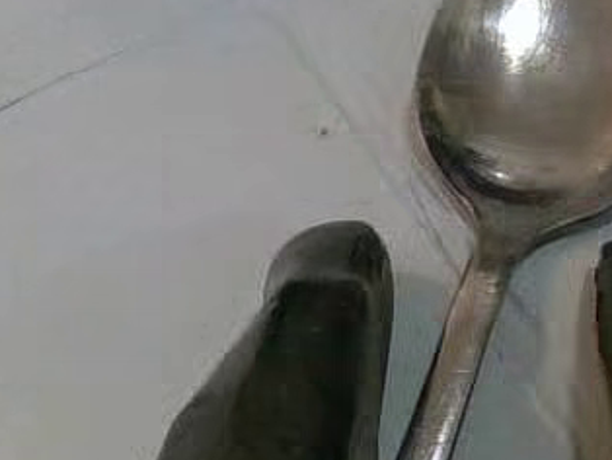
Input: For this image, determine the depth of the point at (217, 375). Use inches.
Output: 3.1
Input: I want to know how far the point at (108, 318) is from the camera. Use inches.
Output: 4.5
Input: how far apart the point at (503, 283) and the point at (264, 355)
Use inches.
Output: 1.7
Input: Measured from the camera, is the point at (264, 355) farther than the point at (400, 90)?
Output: No
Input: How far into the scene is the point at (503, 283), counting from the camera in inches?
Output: 4.2
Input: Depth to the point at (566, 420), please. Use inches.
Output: 3.7
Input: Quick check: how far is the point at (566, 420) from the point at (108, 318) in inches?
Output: 2.5
